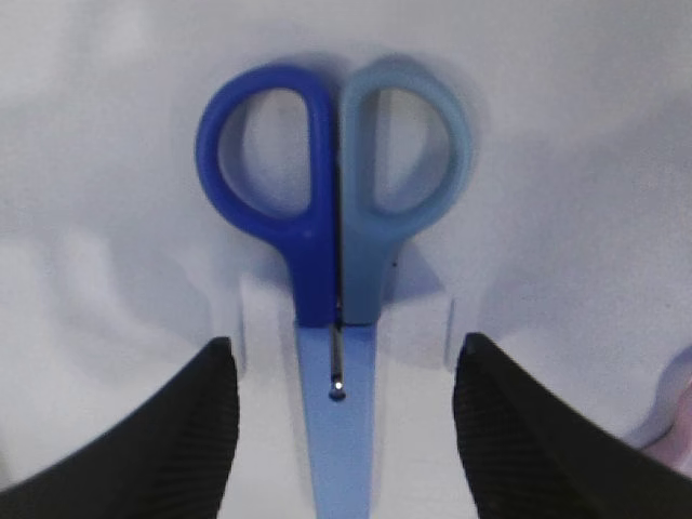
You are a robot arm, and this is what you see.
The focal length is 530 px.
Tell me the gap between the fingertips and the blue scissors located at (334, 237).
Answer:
It's 2.9 centimeters.
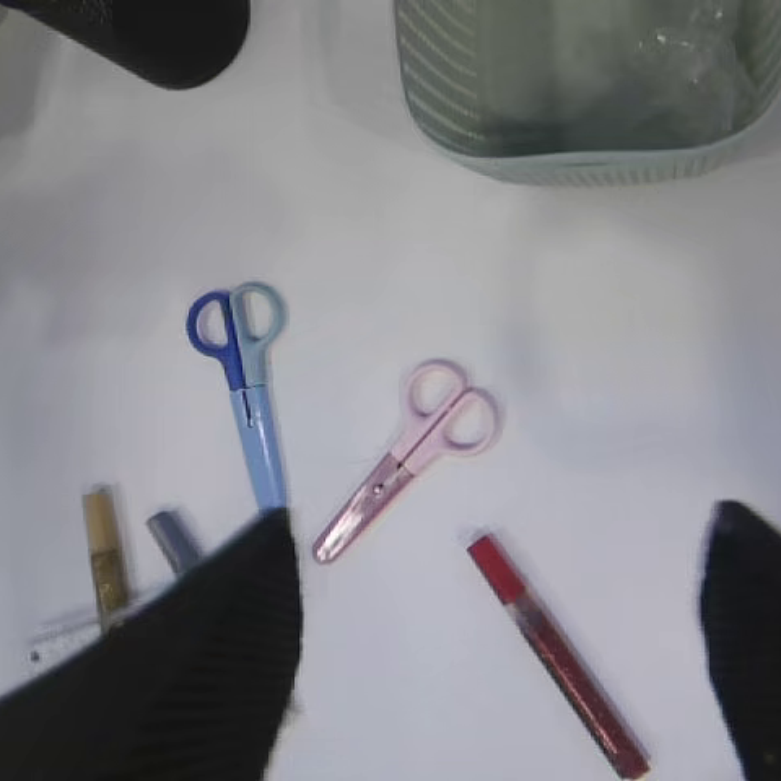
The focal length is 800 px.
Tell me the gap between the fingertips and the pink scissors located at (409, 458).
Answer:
It's 28.4 centimeters.
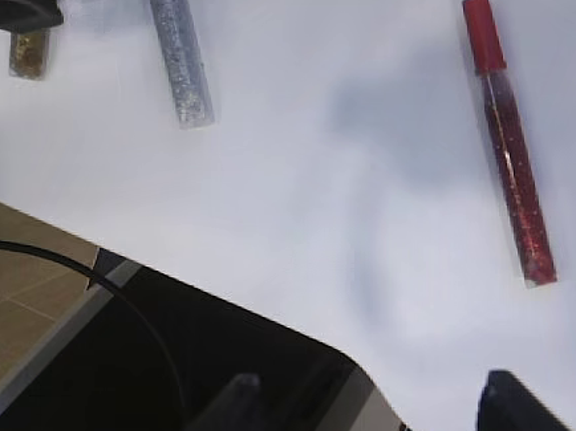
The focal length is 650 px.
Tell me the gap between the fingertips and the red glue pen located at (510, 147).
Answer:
It's 19.0 centimeters.
